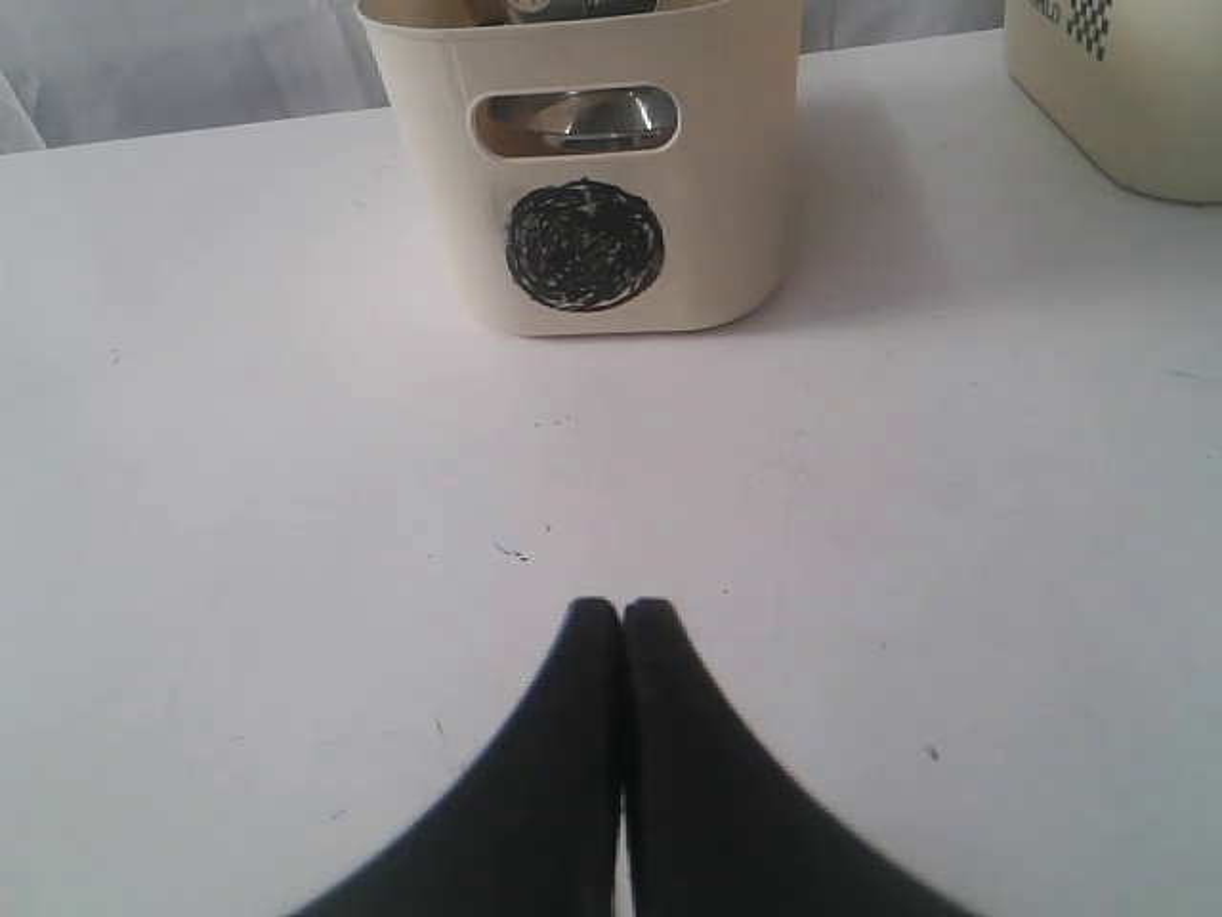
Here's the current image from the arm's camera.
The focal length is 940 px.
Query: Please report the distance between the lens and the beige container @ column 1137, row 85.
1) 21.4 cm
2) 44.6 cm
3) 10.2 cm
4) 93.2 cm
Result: 2)
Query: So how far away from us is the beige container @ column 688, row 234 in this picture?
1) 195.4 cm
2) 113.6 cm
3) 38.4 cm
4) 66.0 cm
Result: 3)
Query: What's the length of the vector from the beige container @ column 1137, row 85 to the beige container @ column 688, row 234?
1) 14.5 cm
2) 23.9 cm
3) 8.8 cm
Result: 2)
